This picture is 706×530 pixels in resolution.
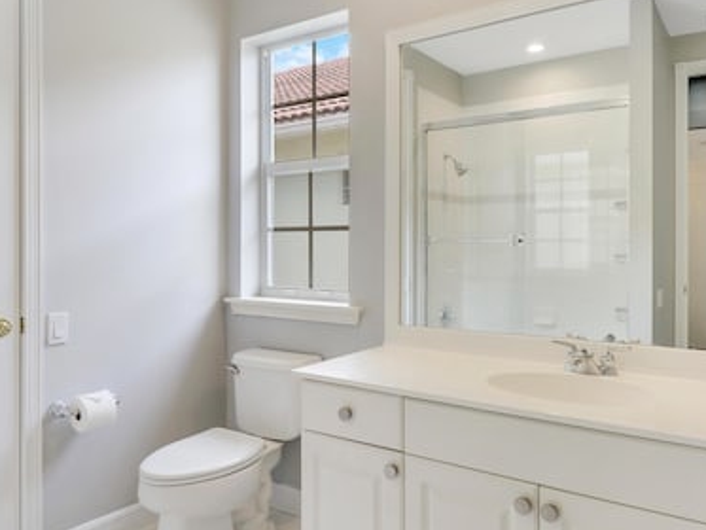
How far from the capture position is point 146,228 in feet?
7.94

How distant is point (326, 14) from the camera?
235 cm

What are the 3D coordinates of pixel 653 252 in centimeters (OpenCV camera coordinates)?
(92, -4, 164)

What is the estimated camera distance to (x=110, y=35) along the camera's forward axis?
7.42 feet

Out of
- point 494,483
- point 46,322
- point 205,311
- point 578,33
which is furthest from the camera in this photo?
point 205,311

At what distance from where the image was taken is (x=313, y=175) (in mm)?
2629

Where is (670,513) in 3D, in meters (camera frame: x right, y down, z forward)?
(0.68, 0.53, 1.16)

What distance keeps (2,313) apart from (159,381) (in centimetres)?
72

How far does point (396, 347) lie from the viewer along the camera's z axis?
6.95 feet

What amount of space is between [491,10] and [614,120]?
1.92 ft

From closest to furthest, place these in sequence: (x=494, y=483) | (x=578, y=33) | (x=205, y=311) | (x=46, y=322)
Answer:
(x=494, y=483) < (x=578, y=33) < (x=46, y=322) < (x=205, y=311)

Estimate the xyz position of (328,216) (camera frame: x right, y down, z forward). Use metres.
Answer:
(-0.11, -0.23, 2.58)

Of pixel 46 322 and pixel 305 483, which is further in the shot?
pixel 46 322

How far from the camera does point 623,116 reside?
1.68 m

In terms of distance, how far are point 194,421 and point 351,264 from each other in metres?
1.10

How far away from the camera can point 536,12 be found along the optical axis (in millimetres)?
1795

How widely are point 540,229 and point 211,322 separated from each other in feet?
5.35

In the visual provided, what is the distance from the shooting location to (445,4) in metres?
2.00

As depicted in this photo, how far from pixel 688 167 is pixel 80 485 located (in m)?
2.44

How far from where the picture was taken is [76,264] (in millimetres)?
2203

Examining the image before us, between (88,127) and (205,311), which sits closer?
(88,127)

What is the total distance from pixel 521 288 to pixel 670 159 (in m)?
0.63

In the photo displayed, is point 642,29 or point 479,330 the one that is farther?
point 479,330
